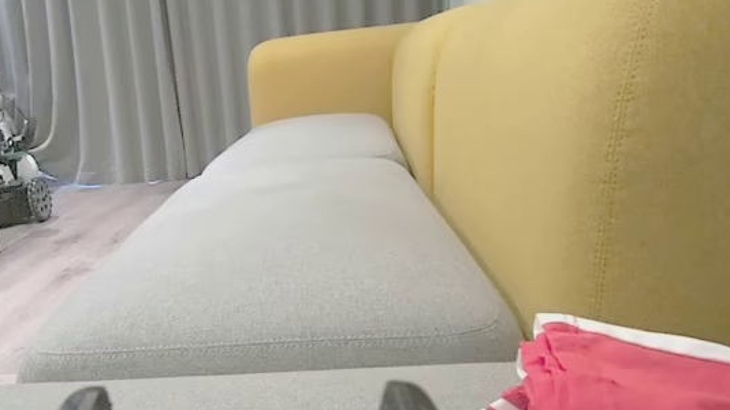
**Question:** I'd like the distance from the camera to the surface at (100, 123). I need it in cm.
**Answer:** 393.1 centimetres

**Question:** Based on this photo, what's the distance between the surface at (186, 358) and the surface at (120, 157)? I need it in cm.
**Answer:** 355.1 centimetres

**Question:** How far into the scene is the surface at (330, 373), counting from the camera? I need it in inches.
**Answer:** 20.0 inches

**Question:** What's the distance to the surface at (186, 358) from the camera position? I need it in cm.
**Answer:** 67.7 centimetres

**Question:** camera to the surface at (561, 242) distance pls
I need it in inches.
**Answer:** 27.4 inches

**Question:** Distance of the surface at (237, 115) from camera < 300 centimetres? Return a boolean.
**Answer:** false

